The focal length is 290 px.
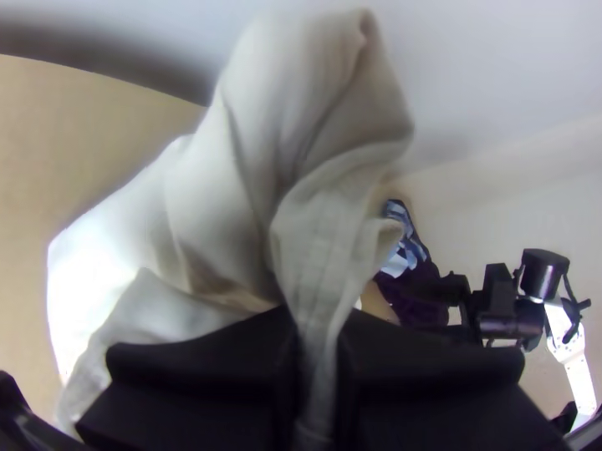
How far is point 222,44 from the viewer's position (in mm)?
400

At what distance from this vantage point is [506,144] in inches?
32.75

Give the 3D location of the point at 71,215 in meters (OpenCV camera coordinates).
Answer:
(-0.194, -0.009, 0.187)

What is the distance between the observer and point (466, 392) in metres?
0.037

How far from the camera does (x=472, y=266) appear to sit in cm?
118.0

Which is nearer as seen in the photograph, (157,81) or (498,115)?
(157,81)

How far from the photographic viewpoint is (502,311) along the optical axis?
0.274m

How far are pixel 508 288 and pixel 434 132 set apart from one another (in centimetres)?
61.9

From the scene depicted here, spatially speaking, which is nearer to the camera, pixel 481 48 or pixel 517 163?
pixel 481 48

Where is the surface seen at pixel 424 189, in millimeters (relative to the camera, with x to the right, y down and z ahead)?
(507, -152, 1109)

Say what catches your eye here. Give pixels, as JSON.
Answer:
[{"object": "white cloth", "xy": [267, 166]}]

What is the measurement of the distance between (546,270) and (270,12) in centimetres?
51.7

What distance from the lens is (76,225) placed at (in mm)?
183

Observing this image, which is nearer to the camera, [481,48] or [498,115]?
[481,48]

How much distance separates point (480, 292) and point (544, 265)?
0.096 m

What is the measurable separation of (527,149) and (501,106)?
1.298 feet

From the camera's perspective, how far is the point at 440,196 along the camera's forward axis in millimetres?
1090

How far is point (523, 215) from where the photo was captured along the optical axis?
1.060m
